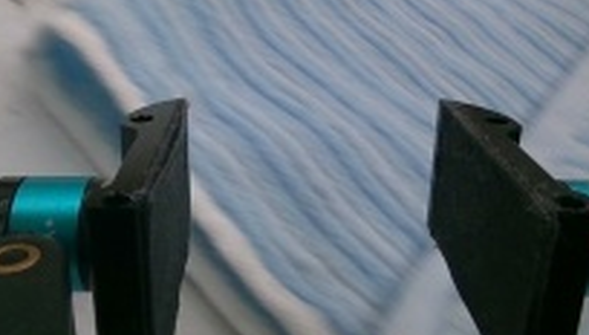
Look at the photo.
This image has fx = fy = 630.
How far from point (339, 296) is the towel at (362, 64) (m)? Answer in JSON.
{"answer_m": 0.092}
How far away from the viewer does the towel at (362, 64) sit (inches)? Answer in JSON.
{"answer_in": 8.7}
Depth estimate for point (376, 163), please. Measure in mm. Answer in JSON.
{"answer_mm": 193}
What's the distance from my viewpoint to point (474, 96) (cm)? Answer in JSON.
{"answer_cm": 23.0}
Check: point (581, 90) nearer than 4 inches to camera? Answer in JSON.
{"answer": false}
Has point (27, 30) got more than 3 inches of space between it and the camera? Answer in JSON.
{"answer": true}
